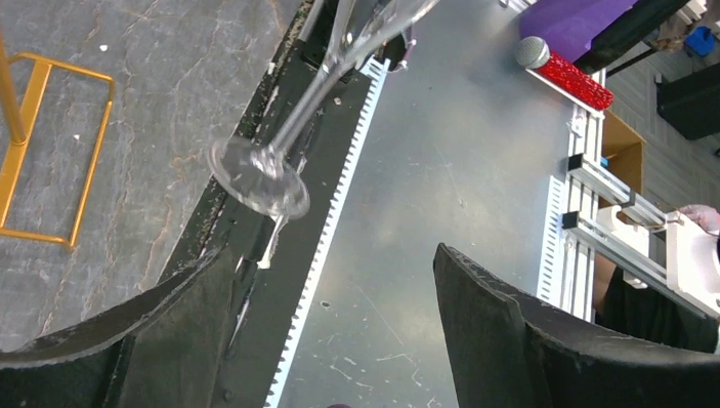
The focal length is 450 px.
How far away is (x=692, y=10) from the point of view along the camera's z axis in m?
1.169

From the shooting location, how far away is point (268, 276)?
459 millimetres

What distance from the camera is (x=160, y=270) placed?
0.409m

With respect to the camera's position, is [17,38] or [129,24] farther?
[129,24]

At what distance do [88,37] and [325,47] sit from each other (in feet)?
0.865

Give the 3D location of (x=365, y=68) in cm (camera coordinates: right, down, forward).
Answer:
(0.6, -18.1, 59.1)

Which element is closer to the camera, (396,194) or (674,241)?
(396,194)

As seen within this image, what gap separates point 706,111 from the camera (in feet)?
8.842

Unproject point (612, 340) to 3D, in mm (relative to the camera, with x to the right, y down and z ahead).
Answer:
(42, 23, 76)

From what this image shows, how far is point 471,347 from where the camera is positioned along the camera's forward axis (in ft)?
0.367

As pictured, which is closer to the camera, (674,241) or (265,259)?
(265,259)

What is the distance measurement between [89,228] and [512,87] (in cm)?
65.2

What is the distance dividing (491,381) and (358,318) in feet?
1.360

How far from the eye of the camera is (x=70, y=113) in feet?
1.302

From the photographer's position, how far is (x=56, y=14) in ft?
1.344

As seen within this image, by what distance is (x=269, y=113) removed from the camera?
50.5 cm

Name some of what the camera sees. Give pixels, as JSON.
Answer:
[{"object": "wine glass", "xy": [260, 177]}]

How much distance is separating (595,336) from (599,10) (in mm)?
781
